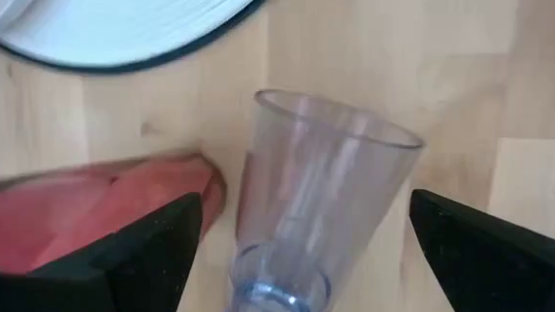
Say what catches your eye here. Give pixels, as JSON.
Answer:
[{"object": "clear cup", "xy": [310, 229]}]

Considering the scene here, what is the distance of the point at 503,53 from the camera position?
0.181 m

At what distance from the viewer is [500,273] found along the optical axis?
6.9cm

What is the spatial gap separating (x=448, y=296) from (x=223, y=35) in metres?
0.188

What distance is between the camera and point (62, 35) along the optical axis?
224 mm

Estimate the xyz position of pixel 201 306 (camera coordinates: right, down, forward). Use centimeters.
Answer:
(-6.1, 12.1, 25.0)

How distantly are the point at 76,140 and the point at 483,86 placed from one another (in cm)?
28.8

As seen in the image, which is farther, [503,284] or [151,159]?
[151,159]

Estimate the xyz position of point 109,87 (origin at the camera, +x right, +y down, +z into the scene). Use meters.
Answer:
(-0.125, -0.051, 0.230)

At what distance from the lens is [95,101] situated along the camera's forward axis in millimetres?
234

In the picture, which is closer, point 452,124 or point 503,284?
point 503,284

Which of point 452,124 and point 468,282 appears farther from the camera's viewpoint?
point 452,124

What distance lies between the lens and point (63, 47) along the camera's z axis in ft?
0.742

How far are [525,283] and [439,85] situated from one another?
0.497 feet

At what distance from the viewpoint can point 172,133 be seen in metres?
0.227

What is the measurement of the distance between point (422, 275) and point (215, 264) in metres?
0.148

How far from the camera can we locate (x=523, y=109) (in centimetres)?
18.4

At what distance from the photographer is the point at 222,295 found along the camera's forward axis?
24.4cm
